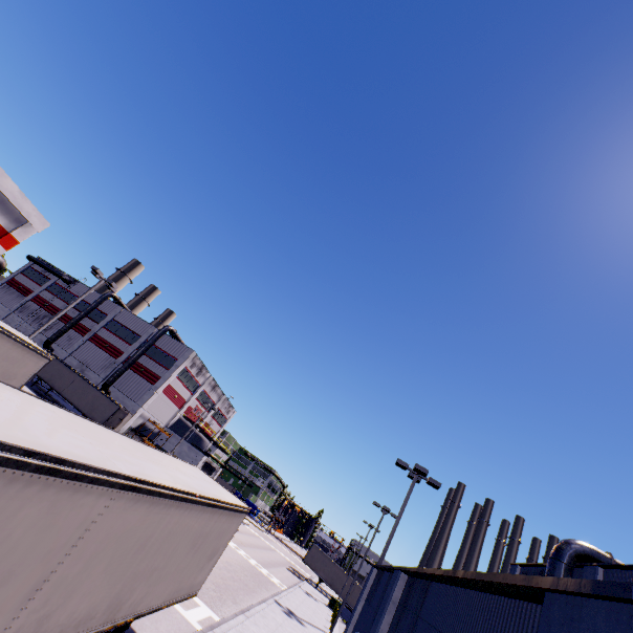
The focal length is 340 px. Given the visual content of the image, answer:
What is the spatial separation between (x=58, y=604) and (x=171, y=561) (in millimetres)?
3208

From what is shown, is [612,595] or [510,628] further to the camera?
[510,628]

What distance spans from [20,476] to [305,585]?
49234 millimetres

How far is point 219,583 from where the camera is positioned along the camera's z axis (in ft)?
64.1

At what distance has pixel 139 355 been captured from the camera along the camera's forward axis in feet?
158

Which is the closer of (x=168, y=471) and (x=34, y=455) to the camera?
(x=34, y=455)

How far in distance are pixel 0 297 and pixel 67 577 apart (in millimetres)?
74120

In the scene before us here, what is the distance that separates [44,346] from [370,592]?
185 ft

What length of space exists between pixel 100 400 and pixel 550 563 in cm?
4122

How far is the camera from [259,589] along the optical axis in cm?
2471

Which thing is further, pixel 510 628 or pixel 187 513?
pixel 187 513

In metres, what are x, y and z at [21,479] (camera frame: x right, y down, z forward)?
(-3.34, 1.86, 3.83)

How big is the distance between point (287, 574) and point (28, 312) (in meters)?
56.8

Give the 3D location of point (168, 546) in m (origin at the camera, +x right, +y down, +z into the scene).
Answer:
(-3.35, 5.23, 7.59)

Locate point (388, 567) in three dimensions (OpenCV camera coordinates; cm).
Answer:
(210, 732, 963)

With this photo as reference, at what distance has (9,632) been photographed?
4600 millimetres

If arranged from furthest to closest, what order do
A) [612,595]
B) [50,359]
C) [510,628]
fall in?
[50,359] → [510,628] → [612,595]

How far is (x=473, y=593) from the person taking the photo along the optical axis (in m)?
3.97

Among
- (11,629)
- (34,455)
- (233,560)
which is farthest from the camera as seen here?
(233,560)

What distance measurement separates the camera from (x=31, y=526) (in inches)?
166

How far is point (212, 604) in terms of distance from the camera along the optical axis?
15796 mm

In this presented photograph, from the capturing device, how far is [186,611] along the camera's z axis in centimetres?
1324

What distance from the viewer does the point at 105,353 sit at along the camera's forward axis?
50.5 meters
